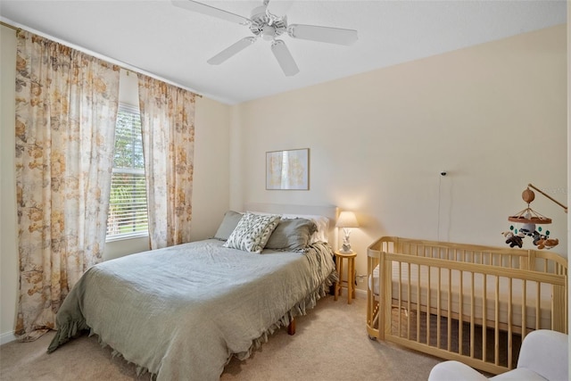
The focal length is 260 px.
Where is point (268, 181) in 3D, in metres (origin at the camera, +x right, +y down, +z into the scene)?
(-0.23, -0.13, 3.65)

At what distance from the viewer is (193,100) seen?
3.43 m

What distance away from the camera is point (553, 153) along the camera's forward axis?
80.9 inches

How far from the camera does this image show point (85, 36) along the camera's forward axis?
2.18 metres

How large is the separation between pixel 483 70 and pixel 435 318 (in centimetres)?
229

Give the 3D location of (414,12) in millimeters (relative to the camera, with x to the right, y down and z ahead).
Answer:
(932, -1289, 1866)

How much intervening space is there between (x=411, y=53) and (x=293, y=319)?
2.68 metres

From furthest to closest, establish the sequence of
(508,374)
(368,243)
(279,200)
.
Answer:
(279,200) → (368,243) → (508,374)

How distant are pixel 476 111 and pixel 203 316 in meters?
2.76

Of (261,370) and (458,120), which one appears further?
(458,120)

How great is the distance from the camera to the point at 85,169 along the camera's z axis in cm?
242

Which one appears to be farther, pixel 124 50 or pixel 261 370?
pixel 124 50

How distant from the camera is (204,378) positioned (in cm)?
136

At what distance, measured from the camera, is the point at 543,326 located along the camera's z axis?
1.59 metres

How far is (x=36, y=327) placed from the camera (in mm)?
2154

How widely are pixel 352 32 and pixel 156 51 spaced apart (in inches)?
73.8

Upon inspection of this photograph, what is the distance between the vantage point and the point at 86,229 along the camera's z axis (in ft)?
7.98

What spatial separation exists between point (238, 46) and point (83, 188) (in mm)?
1933

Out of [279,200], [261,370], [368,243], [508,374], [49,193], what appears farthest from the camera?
[279,200]

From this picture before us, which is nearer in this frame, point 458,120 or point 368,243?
point 458,120

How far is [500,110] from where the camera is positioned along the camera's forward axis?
2.25 meters

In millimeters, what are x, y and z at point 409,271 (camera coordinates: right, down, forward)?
(914, 596, 1896)

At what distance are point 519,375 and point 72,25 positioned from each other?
11.8ft
